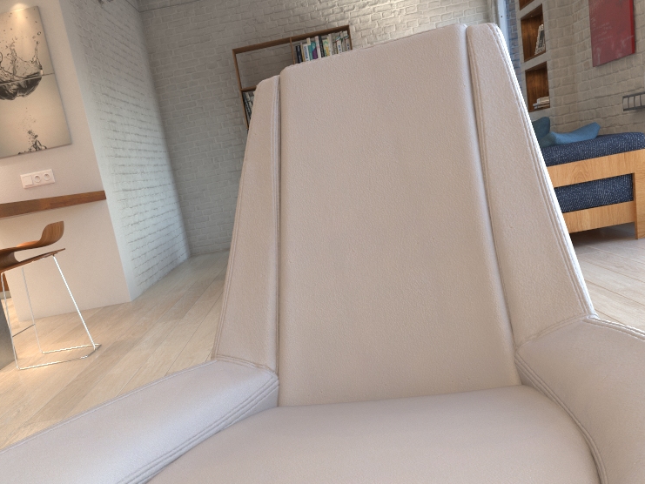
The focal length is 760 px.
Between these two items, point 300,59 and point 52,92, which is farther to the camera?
point 300,59

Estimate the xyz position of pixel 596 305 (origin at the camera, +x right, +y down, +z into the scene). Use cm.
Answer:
(120, 29, 341)

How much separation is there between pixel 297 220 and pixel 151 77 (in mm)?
8370

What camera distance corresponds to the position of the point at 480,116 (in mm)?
1349

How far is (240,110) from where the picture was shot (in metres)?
9.48

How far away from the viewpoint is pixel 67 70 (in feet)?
20.1

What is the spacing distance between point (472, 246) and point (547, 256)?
119mm

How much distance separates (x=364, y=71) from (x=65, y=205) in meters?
4.13

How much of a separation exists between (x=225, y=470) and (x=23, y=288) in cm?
577

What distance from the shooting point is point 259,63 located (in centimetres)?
943

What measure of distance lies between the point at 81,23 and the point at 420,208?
5.93m

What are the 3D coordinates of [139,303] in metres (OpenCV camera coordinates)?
(-1.48, 0.49, 6.11)

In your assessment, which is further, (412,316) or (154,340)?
(154,340)

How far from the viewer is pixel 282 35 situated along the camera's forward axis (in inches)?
370

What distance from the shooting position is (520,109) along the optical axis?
1.34 metres

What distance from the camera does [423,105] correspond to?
54.7 inches

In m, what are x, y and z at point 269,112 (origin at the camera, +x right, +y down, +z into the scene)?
(-0.10, -0.24, 1.49)

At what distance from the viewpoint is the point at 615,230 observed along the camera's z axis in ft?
18.0

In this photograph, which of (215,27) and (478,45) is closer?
(478,45)

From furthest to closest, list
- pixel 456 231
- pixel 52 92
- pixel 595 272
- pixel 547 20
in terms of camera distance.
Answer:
pixel 547 20 → pixel 52 92 → pixel 595 272 → pixel 456 231

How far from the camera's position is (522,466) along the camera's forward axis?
0.88 m

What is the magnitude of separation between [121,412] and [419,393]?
0.51 meters

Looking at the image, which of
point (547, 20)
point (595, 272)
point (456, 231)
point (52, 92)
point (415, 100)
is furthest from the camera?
point (547, 20)
